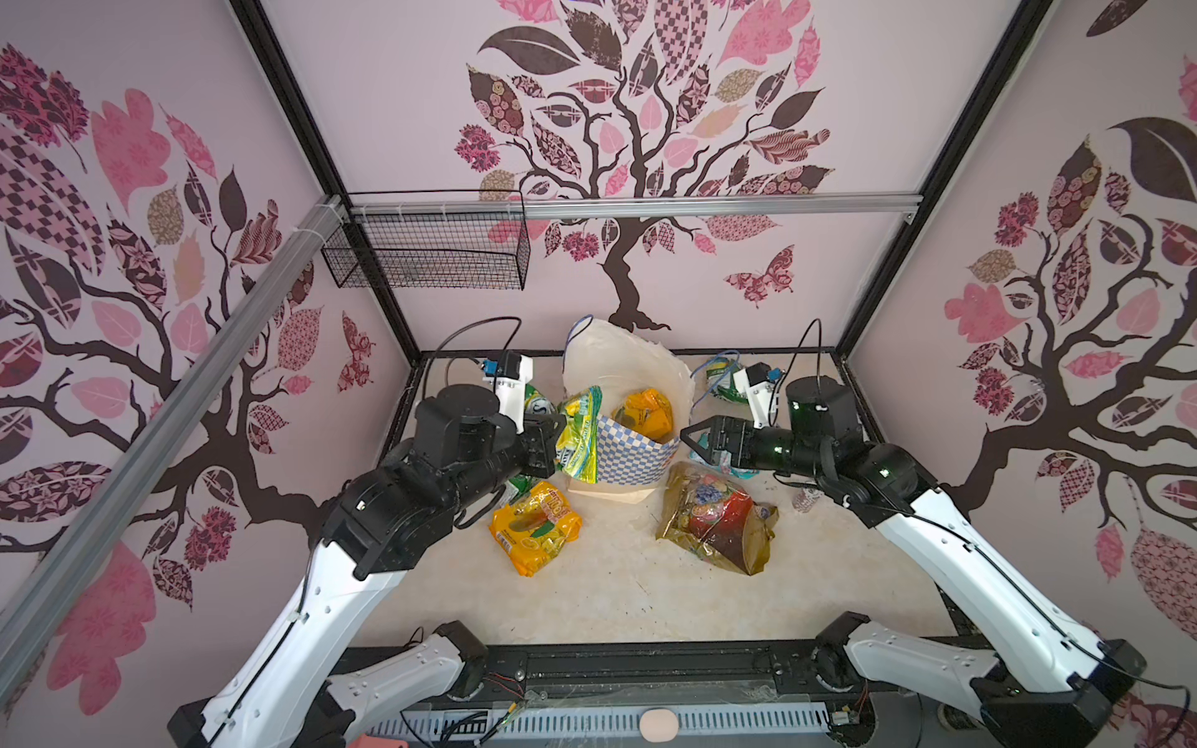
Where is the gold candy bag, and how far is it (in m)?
(704, 510), 0.877 m
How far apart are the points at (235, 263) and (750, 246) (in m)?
0.983
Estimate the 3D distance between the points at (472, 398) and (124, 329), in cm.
45.9
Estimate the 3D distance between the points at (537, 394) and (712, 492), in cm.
41.7
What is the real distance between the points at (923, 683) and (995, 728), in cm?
10.1
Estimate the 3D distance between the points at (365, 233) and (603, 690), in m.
1.009
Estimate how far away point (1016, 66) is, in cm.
73.8
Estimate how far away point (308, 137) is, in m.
0.810
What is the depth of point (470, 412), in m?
0.403
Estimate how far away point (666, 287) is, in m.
1.136
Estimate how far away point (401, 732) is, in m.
0.718
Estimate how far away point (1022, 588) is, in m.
0.415
